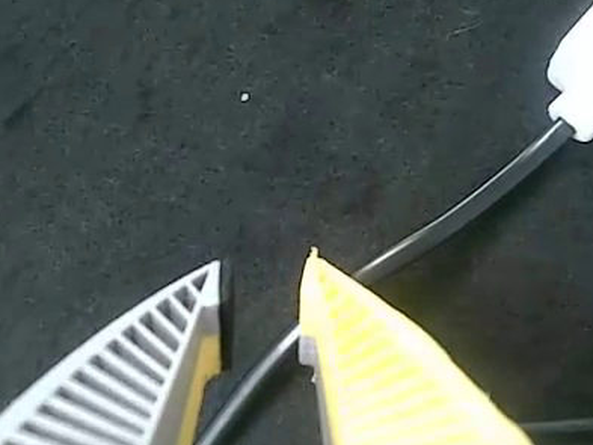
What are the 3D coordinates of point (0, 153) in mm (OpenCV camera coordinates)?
(-84, -20, 190)

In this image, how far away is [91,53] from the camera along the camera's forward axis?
0.632ft

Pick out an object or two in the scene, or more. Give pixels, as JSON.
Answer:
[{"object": "black cable", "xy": [459, 208]}]

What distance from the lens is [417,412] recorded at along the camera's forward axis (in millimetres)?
95

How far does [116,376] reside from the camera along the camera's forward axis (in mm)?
98

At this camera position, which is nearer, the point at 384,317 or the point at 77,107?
the point at 384,317

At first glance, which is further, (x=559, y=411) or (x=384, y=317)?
(x=559, y=411)

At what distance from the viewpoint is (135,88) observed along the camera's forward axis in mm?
188

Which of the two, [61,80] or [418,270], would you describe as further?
[61,80]

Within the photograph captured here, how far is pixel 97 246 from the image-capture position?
7.09 inches

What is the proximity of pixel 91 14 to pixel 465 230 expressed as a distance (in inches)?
4.79

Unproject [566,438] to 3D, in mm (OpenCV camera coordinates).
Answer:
(58, 47, 156)

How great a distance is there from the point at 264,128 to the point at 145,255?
0.046 m

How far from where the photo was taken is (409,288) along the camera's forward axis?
0.549 feet

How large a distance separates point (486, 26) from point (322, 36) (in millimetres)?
43

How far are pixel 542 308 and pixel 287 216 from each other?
2.49 inches

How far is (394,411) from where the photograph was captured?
9.6cm

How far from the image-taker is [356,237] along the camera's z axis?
0.171 meters
